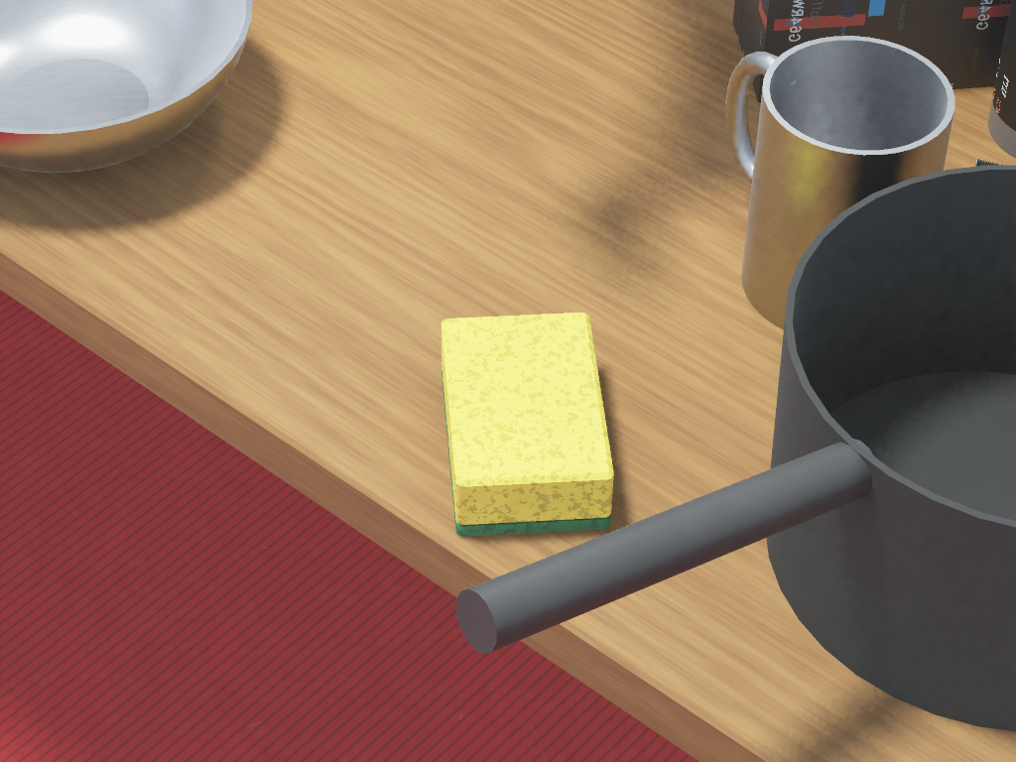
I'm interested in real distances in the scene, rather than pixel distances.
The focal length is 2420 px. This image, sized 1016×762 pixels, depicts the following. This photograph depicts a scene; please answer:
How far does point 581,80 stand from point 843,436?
1.245 ft

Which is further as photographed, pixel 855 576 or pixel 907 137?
pixel 907 137

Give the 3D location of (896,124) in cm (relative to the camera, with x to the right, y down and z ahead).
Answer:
(17.1, -11.3, 106.8)

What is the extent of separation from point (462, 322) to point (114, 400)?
0.942m

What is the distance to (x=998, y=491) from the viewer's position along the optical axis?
100.0 cm

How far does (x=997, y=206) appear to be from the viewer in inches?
38.83

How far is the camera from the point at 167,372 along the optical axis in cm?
105.9

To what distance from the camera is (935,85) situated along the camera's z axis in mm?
1034

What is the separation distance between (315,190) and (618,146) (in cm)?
14.7

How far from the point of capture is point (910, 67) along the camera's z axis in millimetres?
1044

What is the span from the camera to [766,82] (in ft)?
3.360

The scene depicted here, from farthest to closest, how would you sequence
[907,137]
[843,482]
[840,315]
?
[907,137] > [840,315] > [843,482]

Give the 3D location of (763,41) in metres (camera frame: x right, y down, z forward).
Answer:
(0.123, -0.163, 1.162)

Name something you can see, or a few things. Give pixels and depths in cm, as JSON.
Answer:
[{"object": "sponge", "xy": [525, 425], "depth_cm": 98.3}]

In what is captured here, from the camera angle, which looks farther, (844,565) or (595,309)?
(595,309)

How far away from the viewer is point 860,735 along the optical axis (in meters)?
0.915

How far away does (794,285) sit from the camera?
92.3 cm

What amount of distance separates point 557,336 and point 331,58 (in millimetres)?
259
